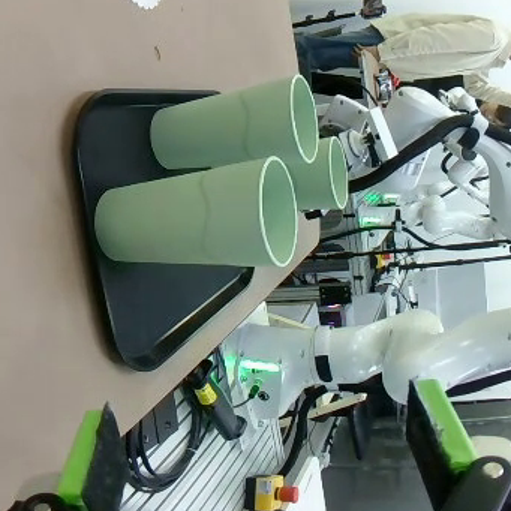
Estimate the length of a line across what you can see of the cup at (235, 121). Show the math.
Physical size ≈ 16.0 cm
Edge pixels: (152, 126), (315, 118)
Size in pixels = √((315 − 152)² + (126 − 118)²) = 163 px
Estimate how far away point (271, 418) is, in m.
0.970
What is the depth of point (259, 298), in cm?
78.8
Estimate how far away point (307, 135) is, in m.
0.520
